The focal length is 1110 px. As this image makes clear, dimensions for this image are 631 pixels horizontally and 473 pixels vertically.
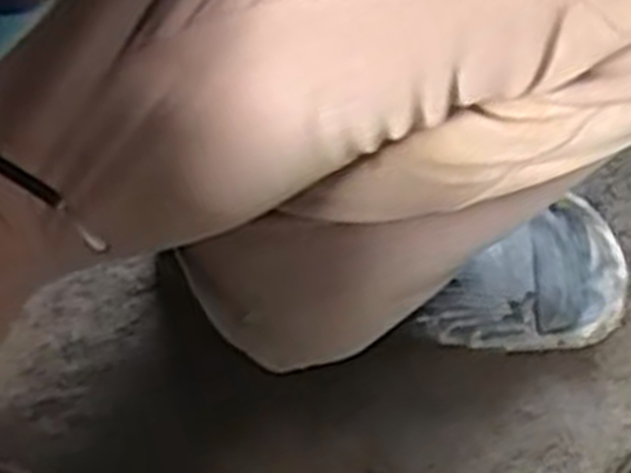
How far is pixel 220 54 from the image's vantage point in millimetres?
348

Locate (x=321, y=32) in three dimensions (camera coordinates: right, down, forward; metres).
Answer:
(0.003, -0.057, 0.321)

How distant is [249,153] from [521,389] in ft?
1.07

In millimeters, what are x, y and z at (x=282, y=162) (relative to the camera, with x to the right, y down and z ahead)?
(-10, -24, 376)

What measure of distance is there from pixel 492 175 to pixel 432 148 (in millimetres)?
22

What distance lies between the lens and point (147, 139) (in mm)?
387

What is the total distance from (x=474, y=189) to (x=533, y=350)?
0.29 metres

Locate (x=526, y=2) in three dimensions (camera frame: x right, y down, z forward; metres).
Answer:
(0.053, -0.059, 0.278)

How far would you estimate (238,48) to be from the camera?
342 millimetres

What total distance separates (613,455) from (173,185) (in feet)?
1.11

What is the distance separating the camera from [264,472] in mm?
647

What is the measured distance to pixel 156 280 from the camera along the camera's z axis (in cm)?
72.4

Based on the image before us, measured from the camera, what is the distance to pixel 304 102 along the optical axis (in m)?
0.34

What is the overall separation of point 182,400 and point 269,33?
390 millimetres

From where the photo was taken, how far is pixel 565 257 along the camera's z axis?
657 millimetres

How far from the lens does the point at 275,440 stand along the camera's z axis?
656 millimetres

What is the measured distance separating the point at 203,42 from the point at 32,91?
64 millimetres

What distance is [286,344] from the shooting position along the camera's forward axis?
0.62 m
